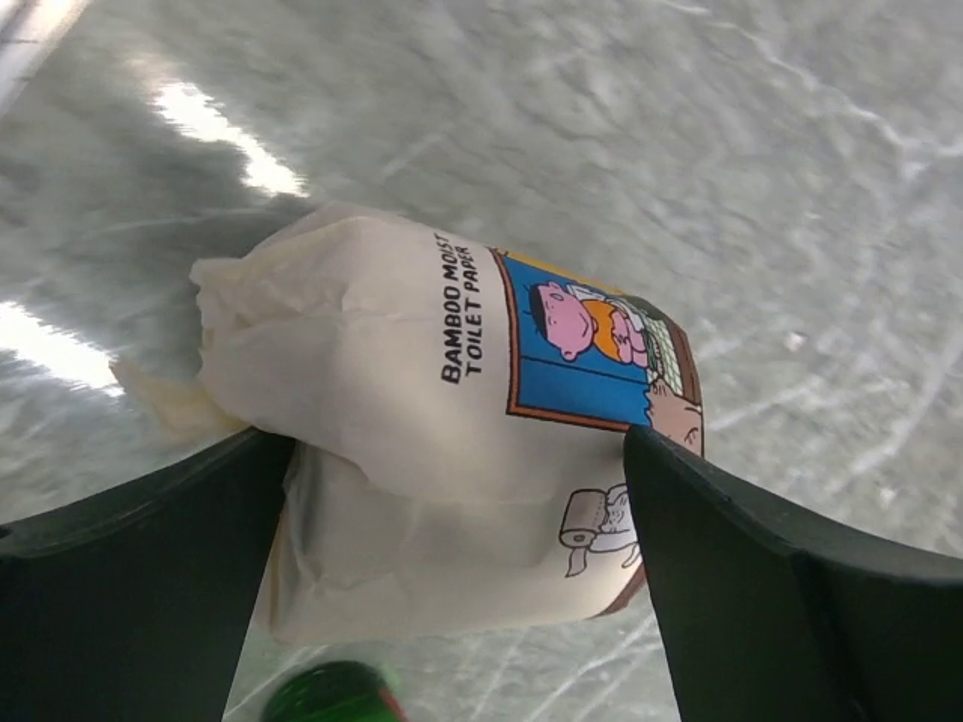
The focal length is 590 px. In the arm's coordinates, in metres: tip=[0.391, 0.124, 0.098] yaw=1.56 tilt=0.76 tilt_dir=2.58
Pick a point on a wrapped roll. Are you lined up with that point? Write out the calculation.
Wrapped roll: pixel (393, 363)
Going straight down, the gripper lands at: (456, 434)
Gap right in the image ≈ -0.019 m
Gap up in the image ≈ 0.023 m
Image right, in the arm's axes = (cos(yaw), sin(yaw)) = (cos(1.56), sin(1.56)) = (0.011, 1.000)
Image up, in the arm's axes = (-sin(yaw), cos(yaw)) = (-1.000, 0.011)
Move = gap right · image right + gap up · image up = -0.019 · (0.011, 1.000) + 0.023 · (-1.000, 0.011) = (-0.023, -0.019) m
New position = tip + move = (0.391, 0.124) + (-0.023, -0.019) = (0.368, 0.105) m
Length of the move = √((-0.023)² + (-0.019)²) = 0.030 m
Lined up (within 0.02 m)? 0.030 ≥ 0.02, so no
